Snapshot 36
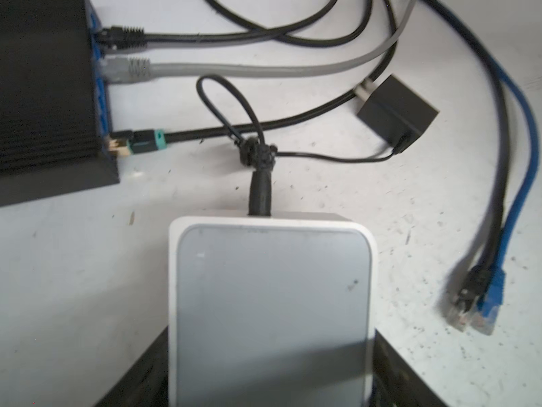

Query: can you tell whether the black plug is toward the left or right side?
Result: Right
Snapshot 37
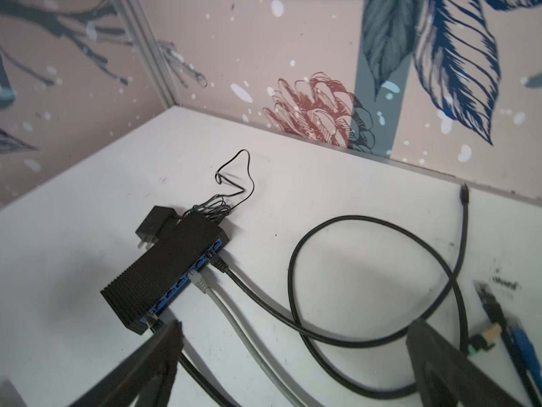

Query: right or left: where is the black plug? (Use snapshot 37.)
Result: Left
